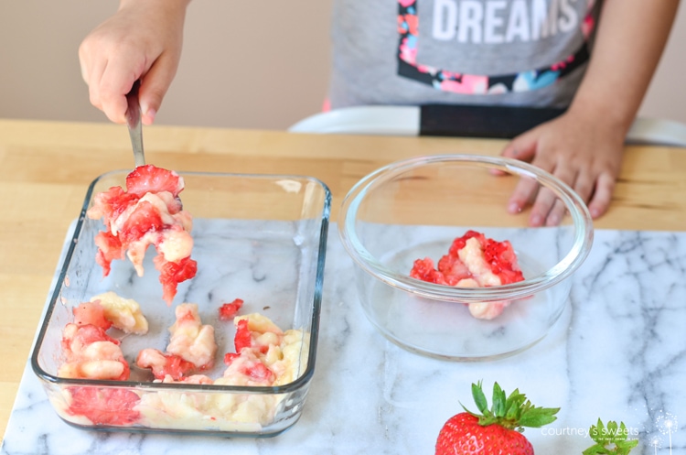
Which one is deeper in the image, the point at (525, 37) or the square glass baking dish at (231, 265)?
the point at (525, 37)
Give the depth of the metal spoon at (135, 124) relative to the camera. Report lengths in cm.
roughly 70.6 cm
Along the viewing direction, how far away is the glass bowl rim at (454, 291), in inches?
roughly 26.4 in
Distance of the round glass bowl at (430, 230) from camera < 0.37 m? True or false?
false
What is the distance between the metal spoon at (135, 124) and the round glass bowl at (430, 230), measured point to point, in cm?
roughly 20.9 cm
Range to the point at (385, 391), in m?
roughly 0.690 m
